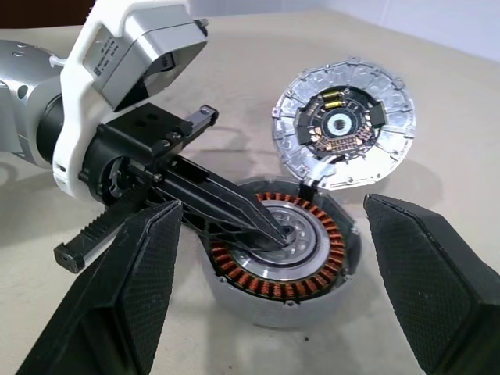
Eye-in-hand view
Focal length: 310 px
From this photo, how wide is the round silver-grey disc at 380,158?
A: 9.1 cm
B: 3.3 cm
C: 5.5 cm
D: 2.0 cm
A
